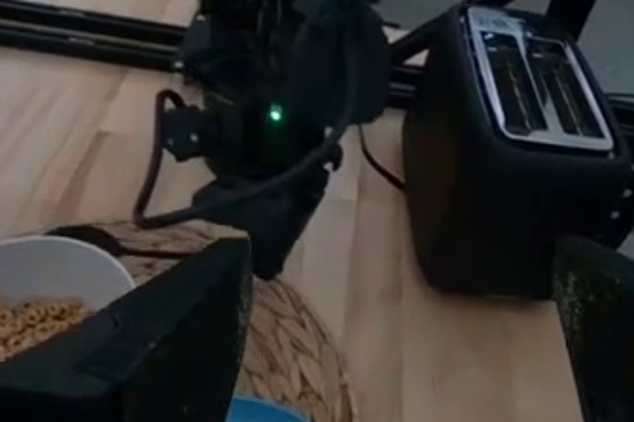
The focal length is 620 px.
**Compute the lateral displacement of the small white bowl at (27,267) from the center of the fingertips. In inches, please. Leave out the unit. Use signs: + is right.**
-9.8

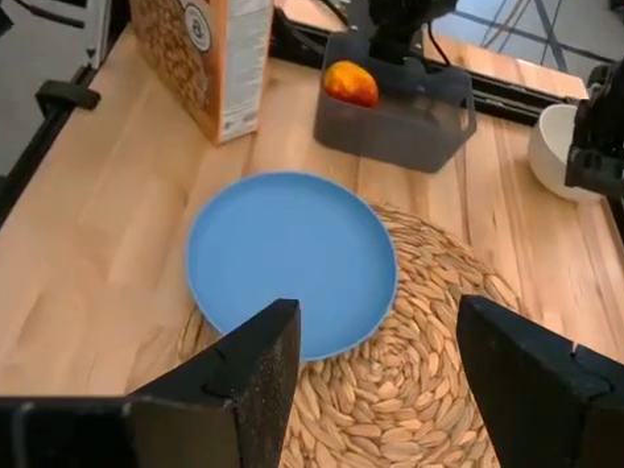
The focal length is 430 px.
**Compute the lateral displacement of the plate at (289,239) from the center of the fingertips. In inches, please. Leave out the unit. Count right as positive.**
-2.6

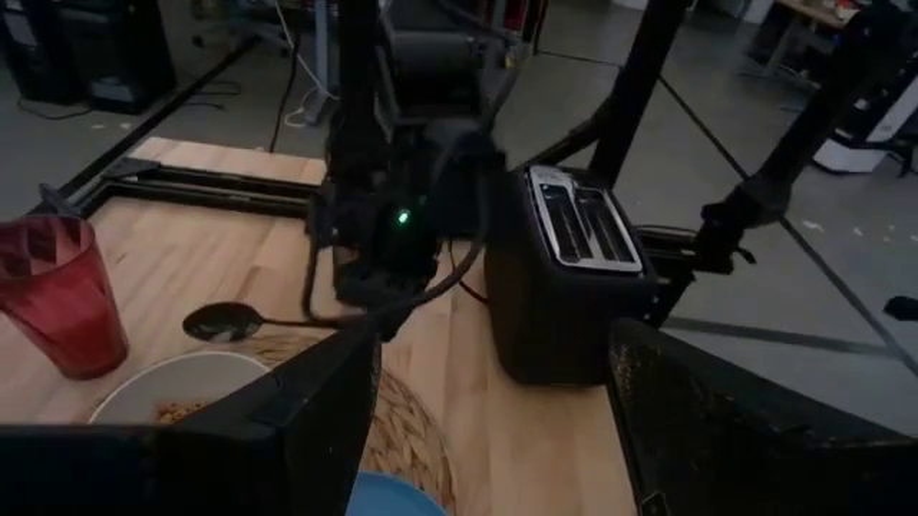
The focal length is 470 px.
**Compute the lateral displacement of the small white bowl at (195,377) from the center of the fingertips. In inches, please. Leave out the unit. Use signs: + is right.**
-10.3

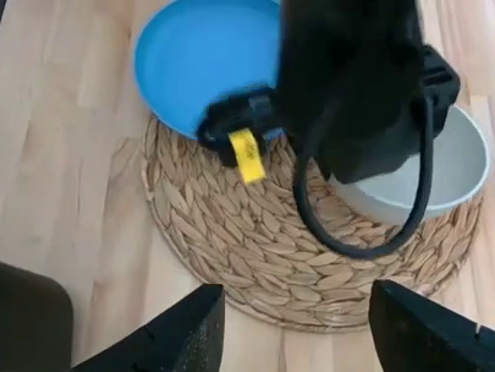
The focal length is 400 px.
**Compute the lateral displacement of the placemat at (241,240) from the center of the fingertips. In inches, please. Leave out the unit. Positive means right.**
-1.4

